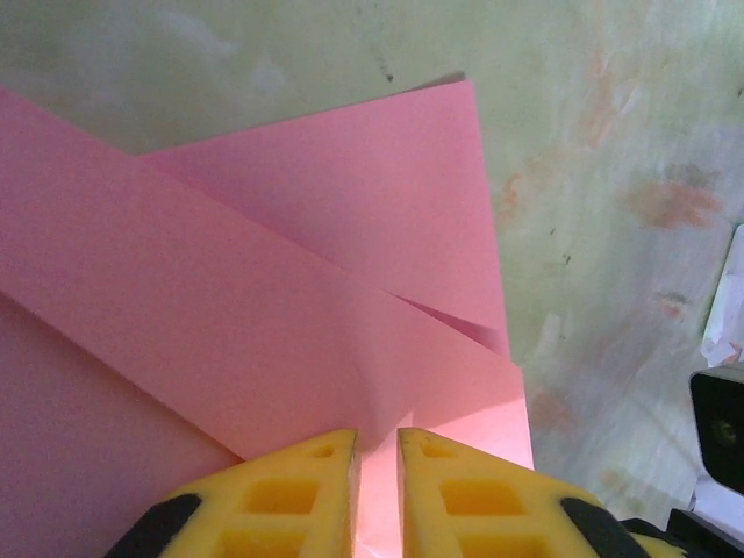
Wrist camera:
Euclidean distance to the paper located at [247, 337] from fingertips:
1.5 inches.
